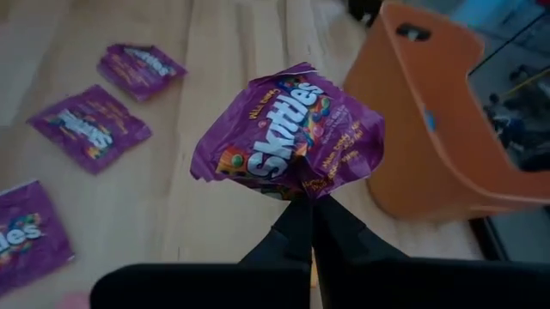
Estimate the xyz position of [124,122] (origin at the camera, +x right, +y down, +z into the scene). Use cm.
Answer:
(-15.0, -3.3, 27.1)

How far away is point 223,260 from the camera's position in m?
0.25

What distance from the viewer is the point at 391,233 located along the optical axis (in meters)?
0.32

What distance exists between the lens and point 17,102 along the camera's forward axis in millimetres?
255

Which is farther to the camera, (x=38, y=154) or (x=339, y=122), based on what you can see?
(x=38, y=154)

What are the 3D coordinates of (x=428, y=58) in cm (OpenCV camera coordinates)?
(23.4, -15.0, 42.9)

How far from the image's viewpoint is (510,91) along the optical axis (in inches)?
97.38

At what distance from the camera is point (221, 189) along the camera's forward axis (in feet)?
0.92

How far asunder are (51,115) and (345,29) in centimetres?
46.7

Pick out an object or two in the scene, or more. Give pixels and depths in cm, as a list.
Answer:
- purple packet [288, 136]: 9.4 cm

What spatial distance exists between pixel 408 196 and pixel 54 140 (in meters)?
0.34

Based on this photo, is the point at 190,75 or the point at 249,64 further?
the point at 249,64

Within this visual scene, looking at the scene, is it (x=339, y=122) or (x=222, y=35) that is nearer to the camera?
(x=339, y=122)

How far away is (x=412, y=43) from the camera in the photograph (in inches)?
16.14

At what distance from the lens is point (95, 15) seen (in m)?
0.34

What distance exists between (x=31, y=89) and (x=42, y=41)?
0.218 feet

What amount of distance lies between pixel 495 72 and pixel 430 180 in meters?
3.09

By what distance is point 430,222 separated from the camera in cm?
34.3
